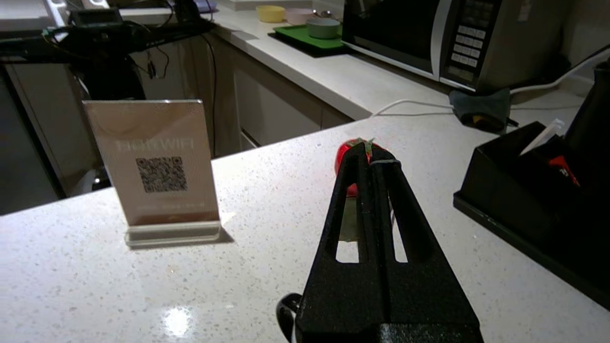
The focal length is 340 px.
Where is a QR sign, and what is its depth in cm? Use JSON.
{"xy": [160, 170], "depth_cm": 35.8}
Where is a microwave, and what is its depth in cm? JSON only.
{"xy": [468, 31], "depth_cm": 73.2}
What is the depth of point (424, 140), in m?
0.631
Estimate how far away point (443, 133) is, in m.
0.661
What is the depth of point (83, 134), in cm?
149.2
